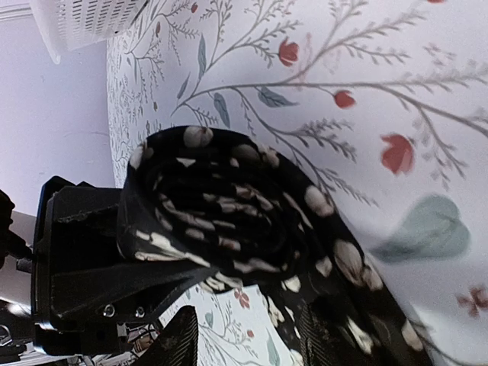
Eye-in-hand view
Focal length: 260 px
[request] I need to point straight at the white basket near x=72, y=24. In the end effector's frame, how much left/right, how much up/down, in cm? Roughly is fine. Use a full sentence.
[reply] The in-plane displacement from the gripper axis to the white basket near x=72, y=24 amounts to 17 centimetres left and 15 centimetres up.
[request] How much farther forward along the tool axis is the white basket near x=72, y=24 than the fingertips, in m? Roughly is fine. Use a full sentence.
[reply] The forward offset of the white basket near x=72, y=24 from the gripper's fingertips along the approach axis is 0.16 metres.
